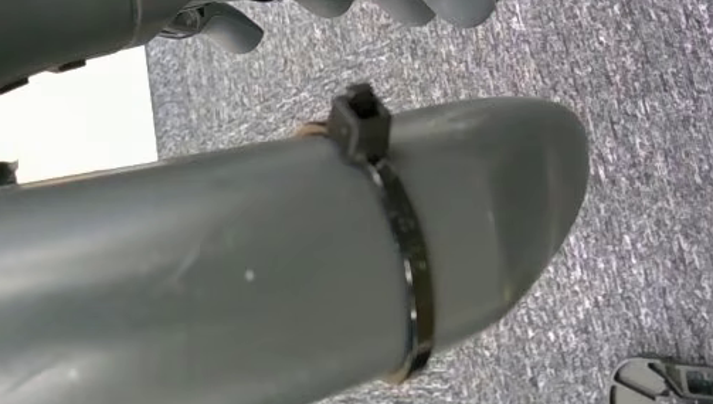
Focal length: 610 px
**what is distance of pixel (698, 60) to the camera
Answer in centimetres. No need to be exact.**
50 cm.

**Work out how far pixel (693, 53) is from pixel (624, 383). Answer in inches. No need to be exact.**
11 in.

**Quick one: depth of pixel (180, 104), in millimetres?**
1064 mm.

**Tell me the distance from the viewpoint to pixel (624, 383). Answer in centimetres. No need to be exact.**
55 cm.

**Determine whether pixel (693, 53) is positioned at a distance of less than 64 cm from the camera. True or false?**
True.

